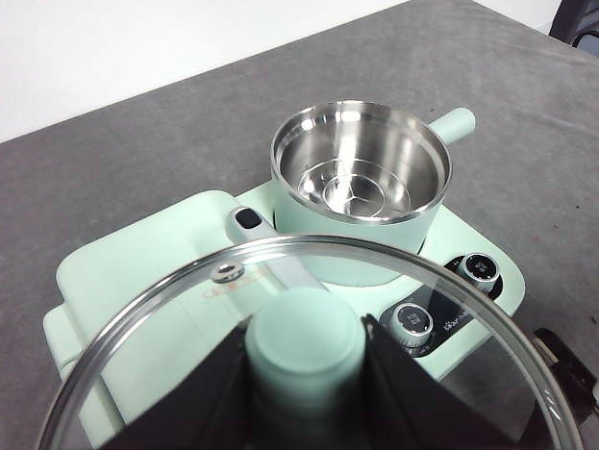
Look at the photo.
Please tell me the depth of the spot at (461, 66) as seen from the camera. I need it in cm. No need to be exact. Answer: 75 cm
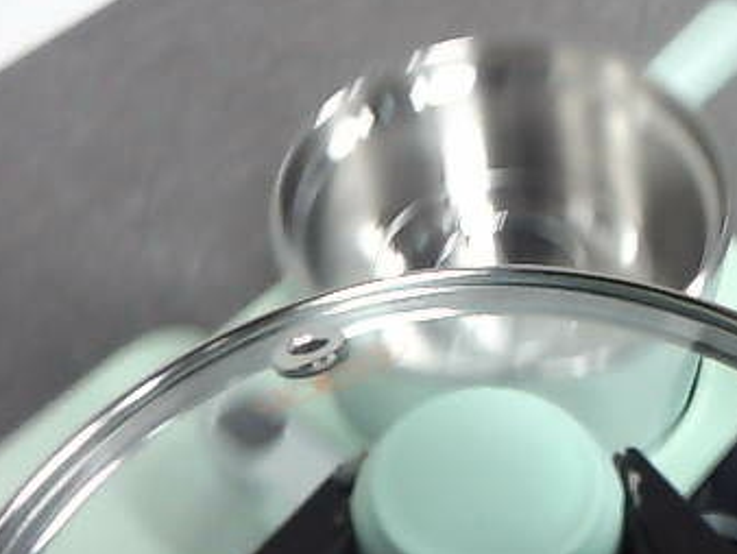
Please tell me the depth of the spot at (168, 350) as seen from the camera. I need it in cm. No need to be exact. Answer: 39 cm
